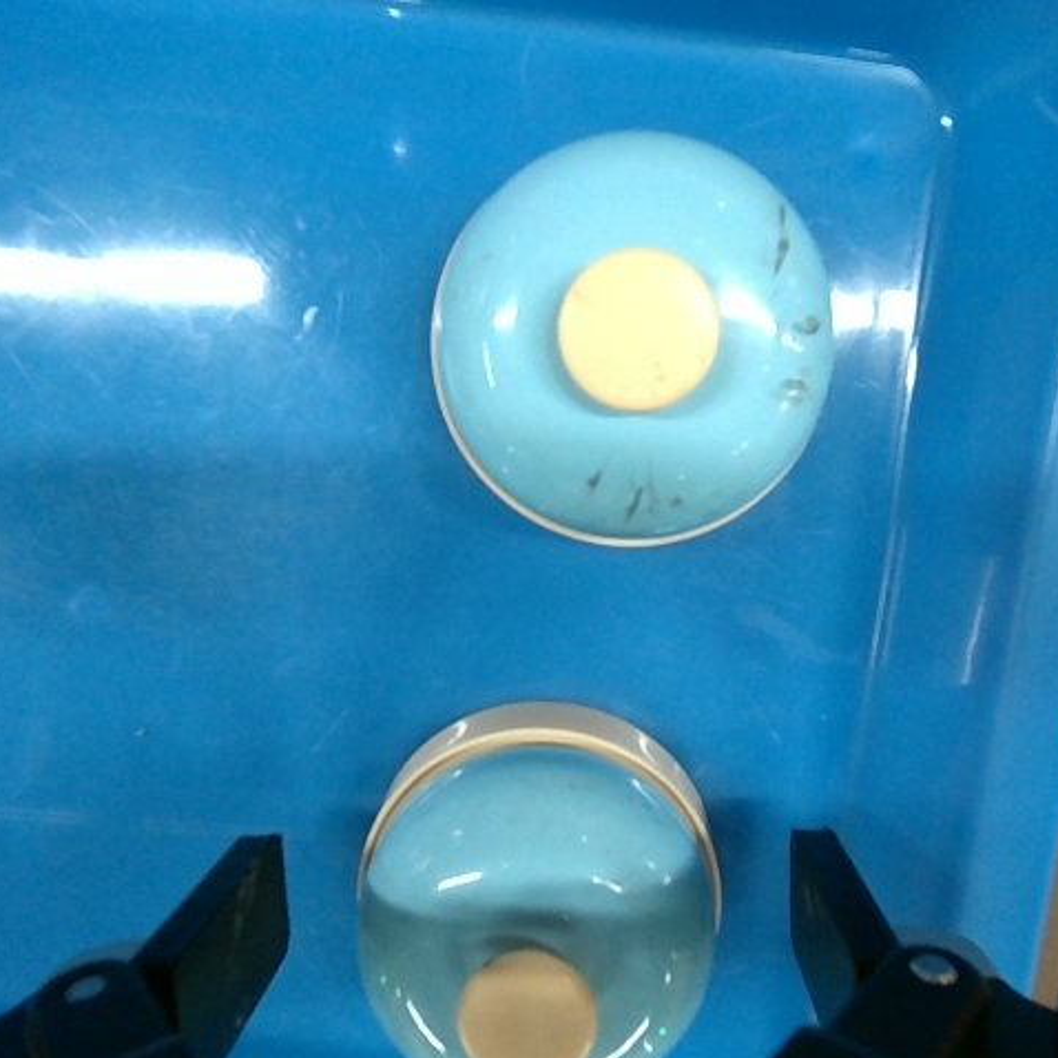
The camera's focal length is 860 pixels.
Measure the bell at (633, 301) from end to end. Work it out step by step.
Actual span ≈ 5.7 cm
Endpoints: (633, 131), (633, 545)
Span in the image = 545 - 131 = 414 px
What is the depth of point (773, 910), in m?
0.161
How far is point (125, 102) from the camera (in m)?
0.141
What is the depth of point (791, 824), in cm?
15.9
